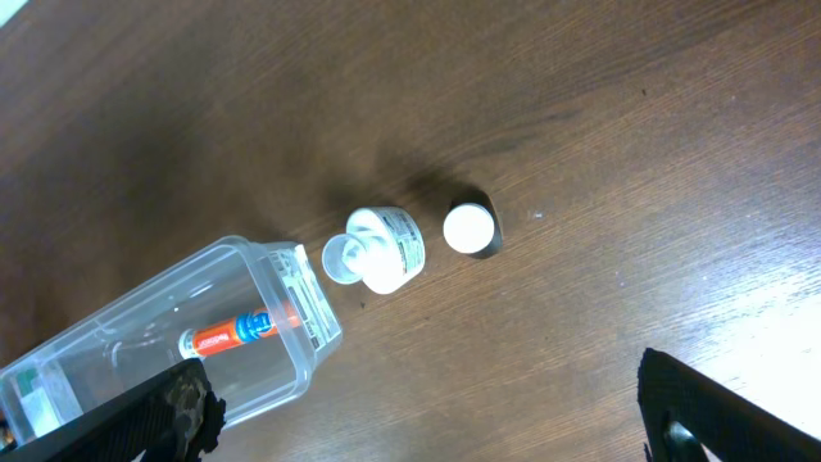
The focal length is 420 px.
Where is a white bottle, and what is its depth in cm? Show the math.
Pixel: (375, 256)
Opposite edges: (373, 208), (373, 289)
Size in pixels = 289 - 208 = 81 px
Physical size ≈ 5.5 cm
Distance from the camera = focal length · physical size / size in pixels = 420 · 5.5 / 81 = 28.5 cm
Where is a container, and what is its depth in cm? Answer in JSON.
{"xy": [121, 365], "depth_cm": 47.7}
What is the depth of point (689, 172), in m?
0.316
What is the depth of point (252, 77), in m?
0.408
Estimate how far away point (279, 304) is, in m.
0.314
